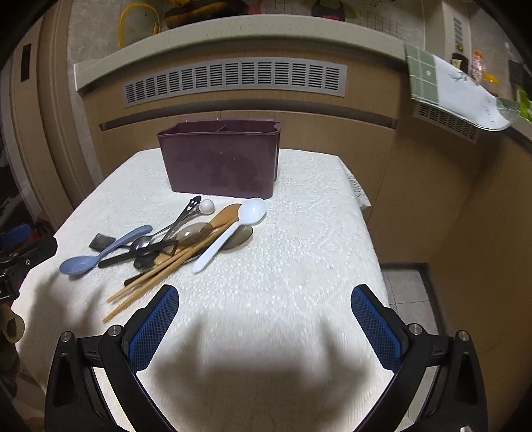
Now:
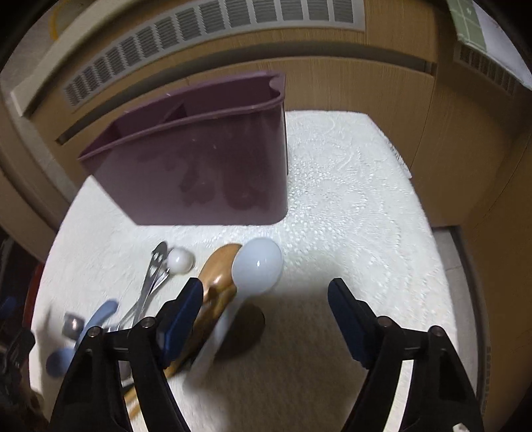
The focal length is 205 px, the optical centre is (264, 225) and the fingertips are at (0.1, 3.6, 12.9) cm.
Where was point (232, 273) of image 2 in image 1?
[238, 213]
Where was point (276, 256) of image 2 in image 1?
[263, 208]
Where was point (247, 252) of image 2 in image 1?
[247, 204]
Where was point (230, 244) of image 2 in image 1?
[236, 204]
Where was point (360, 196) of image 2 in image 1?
[317, 194]
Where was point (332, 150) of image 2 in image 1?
[306, 172]
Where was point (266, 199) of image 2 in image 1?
[260, 186]
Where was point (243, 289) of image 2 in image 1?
[242, 220]
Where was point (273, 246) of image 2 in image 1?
[263, 203]
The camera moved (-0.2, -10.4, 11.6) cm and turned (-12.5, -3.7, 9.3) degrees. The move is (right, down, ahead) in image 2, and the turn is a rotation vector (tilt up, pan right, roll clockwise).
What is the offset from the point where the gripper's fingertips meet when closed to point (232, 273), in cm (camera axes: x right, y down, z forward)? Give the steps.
Same point in image 1: (238, 213)
Lens distortion: small
Without the rotation = (238, 213) rotated by (12.5, 3.7, -9.3) degrees = (245, 171)
Shift in y = 171 - 273 = -102 px
Pixels from centre = 171 - 225 = -54 px
Depth = (focal length × move down - pixels from centre × move ahead) / shift = (205 × (-10.4) - (-54) × 11.6) / (-102) = (-2132 - (-626.4)) / (-102) = -1505.6 / (-102) = 14.8 cm
Right of the camera ≈ -2.4 cm
Down from the camera ≈ 3.6 cm
Offset = (right, down, depth) - fingertips = (-2.4, 3.6, 14.8) - (0.1, 3.6, 12.9) = (-2.5, 0.0, 1.9) cm
Would closing now pinch that exact spot? no
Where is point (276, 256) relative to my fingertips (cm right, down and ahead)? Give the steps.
Same point in image 1: (263, 208)
Lens distortion: small
Without the rotation = (263, 208) rotated by (12.5, 3.7, -9.3) degrees = (270, 161)
Shift in y = 161 - 256 = -95 px
Pixels from centre = 161 - 225 = -64 px
Depth = (focal length × move down - pixels from centre × move ahead) / shift = (205 × (-10.4) - (-64) × 11.6) / (-95) = (-2132 - (-742.4)) / (-95) = -1389.6 / (-95) = 14.6 cm
Right of the camera = (x - centre x) × depth / focal length = (276 - 264) × 14.6 / 205 = 0.9 cm
Down from the camera = (y - centre y) × depth / focal length = (256 - 225) × 14.6 / 205 = 2.2 cm
Offset = (right, down, depth) - fingertips = (0.9, 2.2, 14.6) - (0.1, 3.6, 12.9) = (0.8, -1.4, 1.7) cm
Would closing now pinch that exact spot? no
